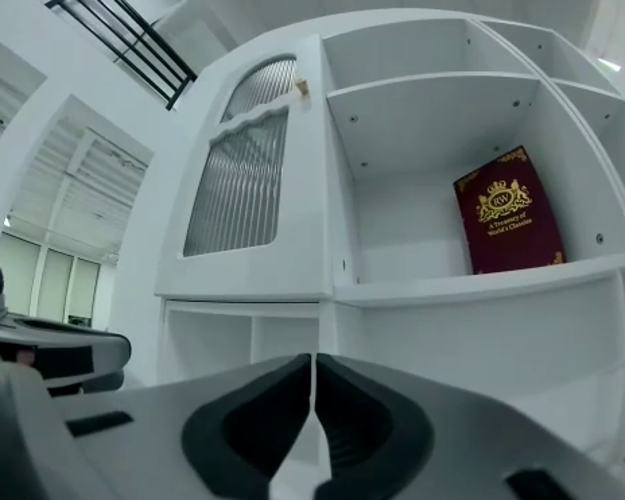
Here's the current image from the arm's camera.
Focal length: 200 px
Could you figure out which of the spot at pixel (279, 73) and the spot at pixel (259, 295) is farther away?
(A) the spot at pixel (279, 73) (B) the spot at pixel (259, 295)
(A) the spot at pixel (279, 73)
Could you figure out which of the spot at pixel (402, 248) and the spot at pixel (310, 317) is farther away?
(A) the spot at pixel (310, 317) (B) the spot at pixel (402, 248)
(B) the spot at pixel (402, 248)
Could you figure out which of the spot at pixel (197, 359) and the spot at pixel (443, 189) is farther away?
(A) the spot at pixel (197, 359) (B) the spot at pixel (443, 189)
(B) the spot at pixel (443, 189)
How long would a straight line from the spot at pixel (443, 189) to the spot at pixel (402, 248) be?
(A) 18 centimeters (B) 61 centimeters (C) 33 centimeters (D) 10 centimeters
(A) 18 centimeters
